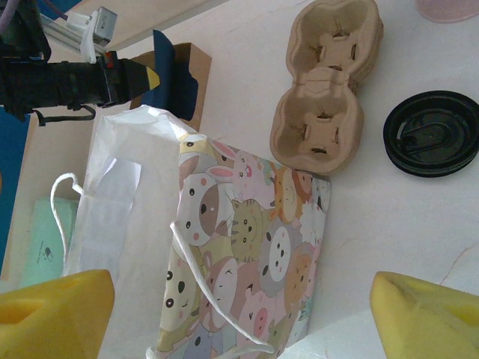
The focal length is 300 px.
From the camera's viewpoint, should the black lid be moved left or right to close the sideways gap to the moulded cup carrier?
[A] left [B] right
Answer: [A]
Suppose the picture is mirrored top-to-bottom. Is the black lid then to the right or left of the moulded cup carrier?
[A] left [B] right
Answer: [B]
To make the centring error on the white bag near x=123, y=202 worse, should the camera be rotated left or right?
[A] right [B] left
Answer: [A]
